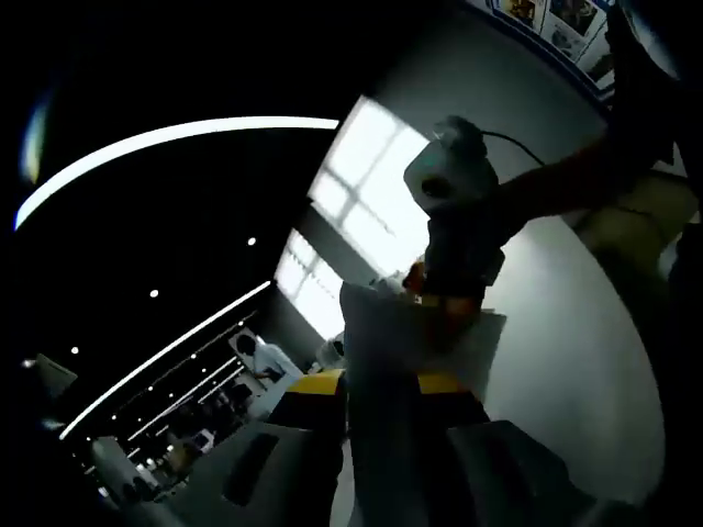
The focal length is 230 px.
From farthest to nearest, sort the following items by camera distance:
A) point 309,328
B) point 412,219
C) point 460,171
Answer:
point 309,328 → point 412,219 → point 460,171

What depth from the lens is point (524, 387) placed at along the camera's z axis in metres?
0.283

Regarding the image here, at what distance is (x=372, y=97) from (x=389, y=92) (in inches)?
8.52

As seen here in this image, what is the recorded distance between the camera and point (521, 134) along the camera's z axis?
164.1 centimetres

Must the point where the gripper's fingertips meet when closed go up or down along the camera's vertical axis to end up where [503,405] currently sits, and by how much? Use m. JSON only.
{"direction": "down", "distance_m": 0.185}

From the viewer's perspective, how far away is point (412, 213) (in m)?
2.615

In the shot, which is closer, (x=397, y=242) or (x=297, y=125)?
(x=297, y=125)

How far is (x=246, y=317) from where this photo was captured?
199.90 inches

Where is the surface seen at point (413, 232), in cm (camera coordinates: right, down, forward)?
(48.3, -37.8, 271.0)

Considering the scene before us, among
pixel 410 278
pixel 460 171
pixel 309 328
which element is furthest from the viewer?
pixel 309 328

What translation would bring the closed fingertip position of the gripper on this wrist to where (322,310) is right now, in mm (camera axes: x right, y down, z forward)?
(-948, 818, 4123)

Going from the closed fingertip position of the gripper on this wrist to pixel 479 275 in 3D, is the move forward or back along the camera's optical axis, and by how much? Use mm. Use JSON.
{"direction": "forward", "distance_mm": 64}

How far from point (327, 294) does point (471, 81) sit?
3.780 meters

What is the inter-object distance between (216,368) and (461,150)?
6828mm

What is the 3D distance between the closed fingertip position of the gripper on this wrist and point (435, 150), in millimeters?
163

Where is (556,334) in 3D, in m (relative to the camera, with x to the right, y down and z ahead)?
(0.334, 0.128, 0.309)

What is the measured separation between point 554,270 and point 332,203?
299.5 cm

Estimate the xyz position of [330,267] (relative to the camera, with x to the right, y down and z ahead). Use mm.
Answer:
(-675, 51, 3630)

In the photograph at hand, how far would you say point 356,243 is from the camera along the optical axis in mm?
3206

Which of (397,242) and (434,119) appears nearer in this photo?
(434,119)

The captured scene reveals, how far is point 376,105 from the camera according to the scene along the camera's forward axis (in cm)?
224.9

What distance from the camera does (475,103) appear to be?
5.707 feet

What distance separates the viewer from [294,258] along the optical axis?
407.4 cm

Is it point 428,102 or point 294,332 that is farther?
point 294,332

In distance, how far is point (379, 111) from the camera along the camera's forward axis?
226.6 centimetres

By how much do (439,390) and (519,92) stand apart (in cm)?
259.6

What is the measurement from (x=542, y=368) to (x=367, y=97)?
2941 mm
